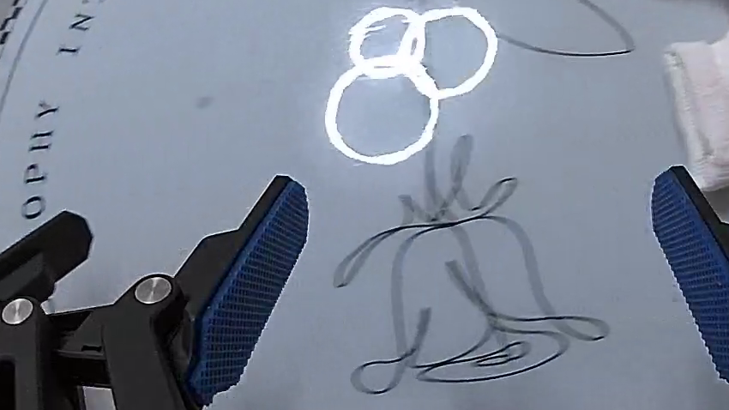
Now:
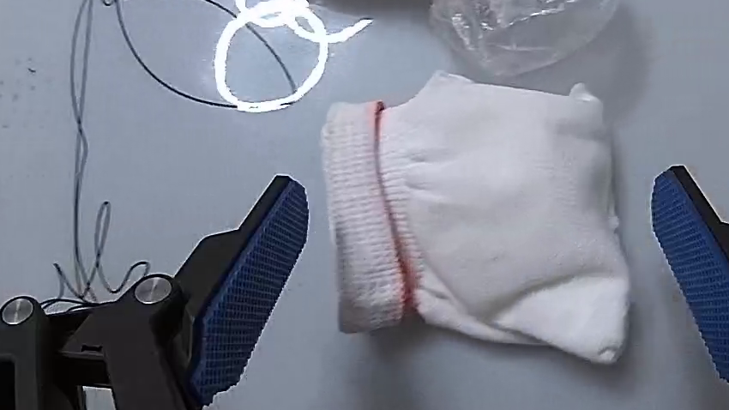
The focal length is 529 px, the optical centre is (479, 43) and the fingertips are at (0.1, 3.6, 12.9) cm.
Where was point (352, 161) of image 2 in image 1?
[700, 72]
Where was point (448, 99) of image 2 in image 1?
out of view
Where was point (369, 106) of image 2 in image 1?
[700, 42]
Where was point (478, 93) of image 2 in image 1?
out of view
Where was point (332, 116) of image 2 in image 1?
[675, 49]
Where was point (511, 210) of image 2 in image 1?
out of view
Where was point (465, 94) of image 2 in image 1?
out of view
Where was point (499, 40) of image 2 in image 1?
out of view
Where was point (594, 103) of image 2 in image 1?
out of view
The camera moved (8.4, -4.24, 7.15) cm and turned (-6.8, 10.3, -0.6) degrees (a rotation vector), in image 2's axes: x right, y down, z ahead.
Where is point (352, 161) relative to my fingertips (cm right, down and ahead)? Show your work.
Same point in image 1: (700, 72)
Lens distortion: too large to triangulate
Depth by eye ≈ 13.5 cm
Right of the camera ≈ -3.4 cm
Down from the camera ≈ 3.1 cm
From the fingertips = (right, down, depth) - fingertips = (-3.4, 3.1, 13.5) - (0.1, 3.6, 12.9) = (-3.5, -0.5, 0.6) cm
If I closed now, would that point be between the fingertips? maybe
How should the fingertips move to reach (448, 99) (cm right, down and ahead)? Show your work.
Same point in image 1: out of view, so can't triangulate
Depth by eye ≈ 13.6 cm
Right of the camera = (x - centre x) * depth / focal length = (448 - 479) * 13.6 / 529 = -0.8 cm
Down from the camera = (y - centre y) * depth / focal length = (99 - 43) * 13.6 / 529 = 1.4 cm
From the fingertips = (right, down, depth) - fingertips = (-0.8, 1.4, 13.6) - (0.1, 3.6, 12.9) = (-0.9, -2.2, 0.7) cm
If I closed now, would that point be between the fingertips? no
